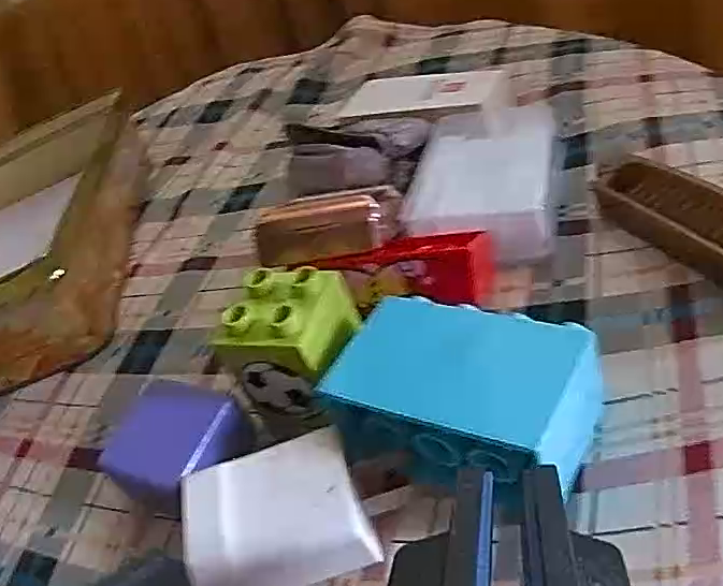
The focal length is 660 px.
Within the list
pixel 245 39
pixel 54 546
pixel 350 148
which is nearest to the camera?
pixel 54 546

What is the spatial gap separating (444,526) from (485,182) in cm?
12.8

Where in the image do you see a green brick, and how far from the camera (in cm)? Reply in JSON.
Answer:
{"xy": [282, 312], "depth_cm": 19.1}

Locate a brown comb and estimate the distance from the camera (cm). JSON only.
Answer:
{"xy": [711, 237], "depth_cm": 18.4}

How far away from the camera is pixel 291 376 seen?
0.19 metres

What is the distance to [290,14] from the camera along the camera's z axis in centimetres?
72.0

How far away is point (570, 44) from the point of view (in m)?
0.35

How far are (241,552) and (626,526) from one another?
0.10 meters

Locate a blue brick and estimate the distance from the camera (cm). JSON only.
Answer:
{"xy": [464, 377], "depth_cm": 15.9}

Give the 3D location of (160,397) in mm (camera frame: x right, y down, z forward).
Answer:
(-68, 34, 211)

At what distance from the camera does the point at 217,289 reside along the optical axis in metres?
0.29

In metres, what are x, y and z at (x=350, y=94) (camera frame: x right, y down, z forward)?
(-0.010, -0.122, 0.396)

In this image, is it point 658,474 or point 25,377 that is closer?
point 658,474

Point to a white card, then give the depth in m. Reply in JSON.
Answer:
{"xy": [427, 94], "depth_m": 0.307}

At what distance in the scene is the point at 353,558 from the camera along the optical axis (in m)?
0.16

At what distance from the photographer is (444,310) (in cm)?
17.8

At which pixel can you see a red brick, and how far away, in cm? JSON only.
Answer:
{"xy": [432, 264], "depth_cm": 20.2}

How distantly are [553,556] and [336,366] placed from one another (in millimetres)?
97

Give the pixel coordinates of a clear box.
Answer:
[486, 178]

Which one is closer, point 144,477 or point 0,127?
point 144,477

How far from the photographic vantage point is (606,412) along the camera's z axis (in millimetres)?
169

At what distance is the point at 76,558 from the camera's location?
0.20m

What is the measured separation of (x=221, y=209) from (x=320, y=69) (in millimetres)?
137
